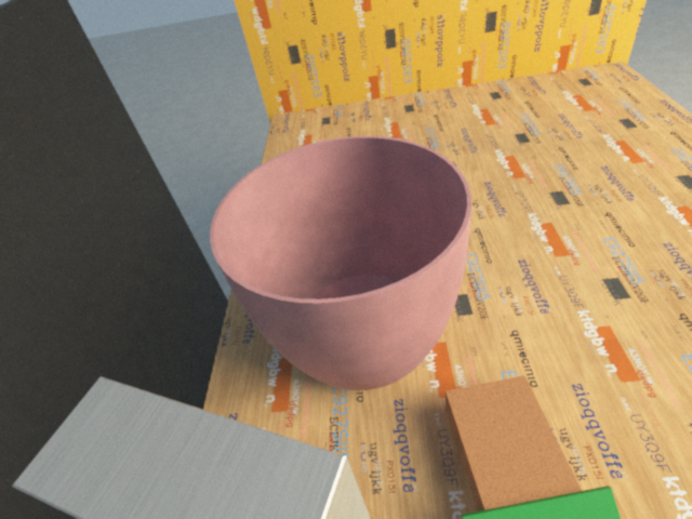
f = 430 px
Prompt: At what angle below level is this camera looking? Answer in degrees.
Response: 44°

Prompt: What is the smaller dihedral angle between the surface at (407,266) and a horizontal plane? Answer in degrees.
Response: 70°

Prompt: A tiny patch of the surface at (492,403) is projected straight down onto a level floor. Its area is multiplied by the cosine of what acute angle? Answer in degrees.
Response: 0°

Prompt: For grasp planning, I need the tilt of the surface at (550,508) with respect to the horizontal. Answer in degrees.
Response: 34°

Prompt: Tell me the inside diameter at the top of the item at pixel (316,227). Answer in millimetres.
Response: 226 millimetres

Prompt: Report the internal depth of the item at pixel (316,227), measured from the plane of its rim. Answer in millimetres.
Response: 183 millimetres

